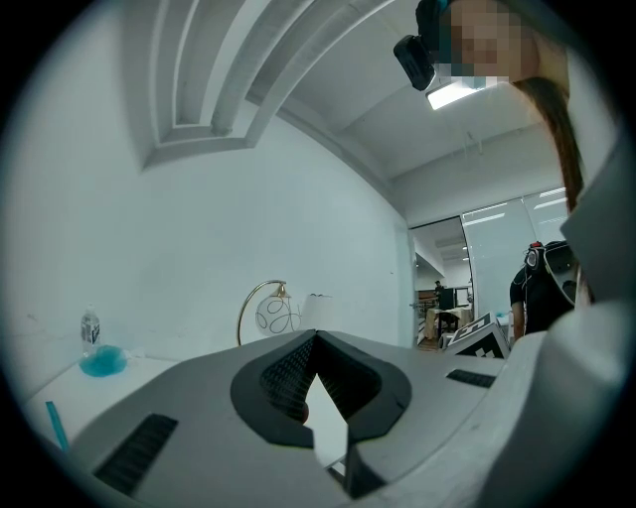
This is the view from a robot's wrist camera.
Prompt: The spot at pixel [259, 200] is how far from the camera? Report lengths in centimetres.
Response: 79.5

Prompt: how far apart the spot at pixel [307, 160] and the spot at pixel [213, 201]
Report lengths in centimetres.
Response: 81.8

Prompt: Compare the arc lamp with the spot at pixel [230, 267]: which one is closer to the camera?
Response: arc lamp

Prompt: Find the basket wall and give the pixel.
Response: Basket wall not visible.

